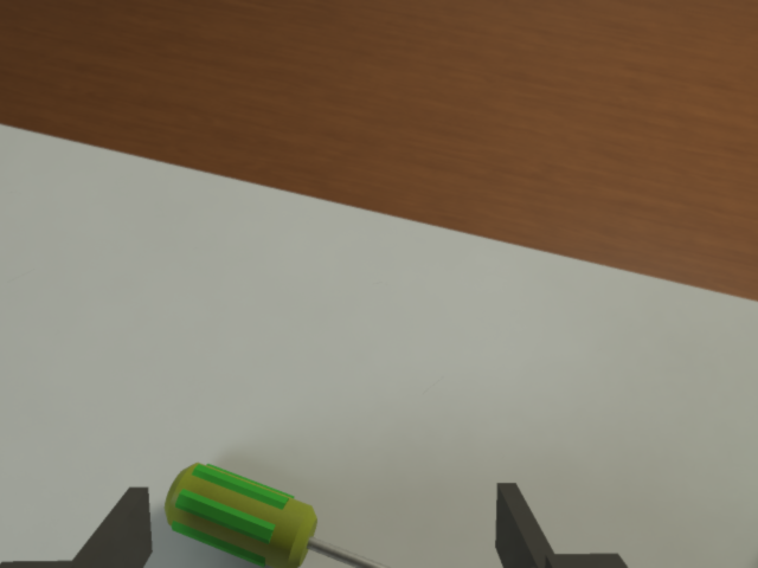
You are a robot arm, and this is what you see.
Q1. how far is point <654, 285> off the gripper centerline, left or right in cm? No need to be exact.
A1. right: 14

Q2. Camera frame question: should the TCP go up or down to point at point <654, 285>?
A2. up

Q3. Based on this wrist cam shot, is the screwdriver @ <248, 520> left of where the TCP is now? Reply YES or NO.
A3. YES

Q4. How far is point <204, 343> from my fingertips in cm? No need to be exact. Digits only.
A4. 10

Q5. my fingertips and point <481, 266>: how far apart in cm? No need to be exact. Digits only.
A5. 14

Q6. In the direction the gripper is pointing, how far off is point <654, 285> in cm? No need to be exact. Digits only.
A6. 11

